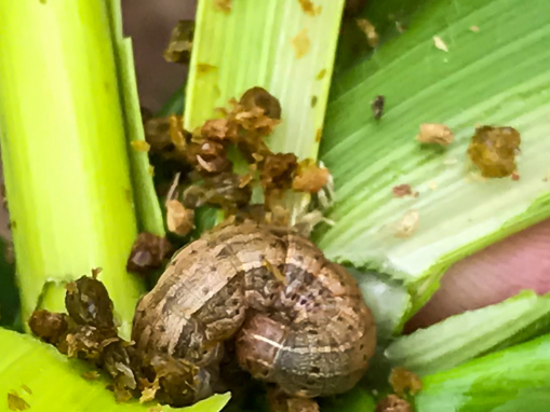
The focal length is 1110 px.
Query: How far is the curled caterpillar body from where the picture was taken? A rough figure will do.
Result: The camera is 0.08 m from the curled caterpillar body.
